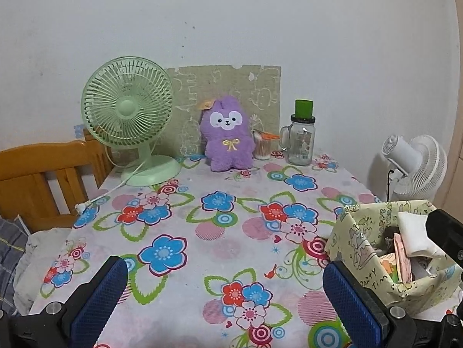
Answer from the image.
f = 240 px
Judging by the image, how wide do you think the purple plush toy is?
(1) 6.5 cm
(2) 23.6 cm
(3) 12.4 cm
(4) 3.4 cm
(3) 12.4 cm
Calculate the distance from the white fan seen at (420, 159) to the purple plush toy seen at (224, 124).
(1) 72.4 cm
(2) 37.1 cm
(1) 72.4 cm
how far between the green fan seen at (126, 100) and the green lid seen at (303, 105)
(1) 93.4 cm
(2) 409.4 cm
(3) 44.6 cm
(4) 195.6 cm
(3) 44.6 cm
